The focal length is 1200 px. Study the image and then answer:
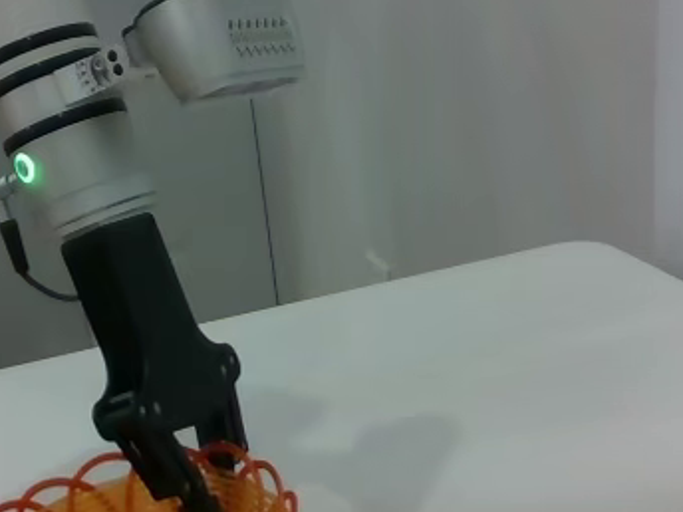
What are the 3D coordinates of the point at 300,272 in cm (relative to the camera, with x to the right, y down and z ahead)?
(-6.8, 2.8, 201.9)

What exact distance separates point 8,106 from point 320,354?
1.094ft

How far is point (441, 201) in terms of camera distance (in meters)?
1.319

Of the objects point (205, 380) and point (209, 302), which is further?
point (209, 302)

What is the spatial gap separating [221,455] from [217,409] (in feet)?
0.077

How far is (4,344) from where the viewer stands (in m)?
2.127

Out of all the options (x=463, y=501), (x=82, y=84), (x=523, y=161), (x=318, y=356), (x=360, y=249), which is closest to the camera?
(x=82, y=84)

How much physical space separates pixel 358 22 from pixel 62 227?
1033mm

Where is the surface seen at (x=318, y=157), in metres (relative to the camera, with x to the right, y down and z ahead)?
(-0.033, -0.143, 1.760)

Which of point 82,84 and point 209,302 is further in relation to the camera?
point 209,302

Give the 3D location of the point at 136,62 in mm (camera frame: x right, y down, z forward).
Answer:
(-86, -81, 504)

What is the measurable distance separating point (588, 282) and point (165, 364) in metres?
0.429

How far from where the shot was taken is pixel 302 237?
76.93 inches

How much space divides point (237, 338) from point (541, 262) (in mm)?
238

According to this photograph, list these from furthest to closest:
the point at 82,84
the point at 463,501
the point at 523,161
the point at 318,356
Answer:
the point at 523,161
the point at 318,356
the point at 463,501
the point at 82,84

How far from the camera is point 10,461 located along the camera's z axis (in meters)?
0.662

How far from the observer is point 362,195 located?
1.592 meters

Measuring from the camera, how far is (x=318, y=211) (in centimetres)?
182.2

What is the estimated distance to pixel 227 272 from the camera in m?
2.239

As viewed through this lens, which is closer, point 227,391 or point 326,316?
point 227,391

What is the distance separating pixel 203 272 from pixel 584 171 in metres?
1.307

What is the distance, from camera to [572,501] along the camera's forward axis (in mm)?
596

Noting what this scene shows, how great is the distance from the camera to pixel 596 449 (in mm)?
640
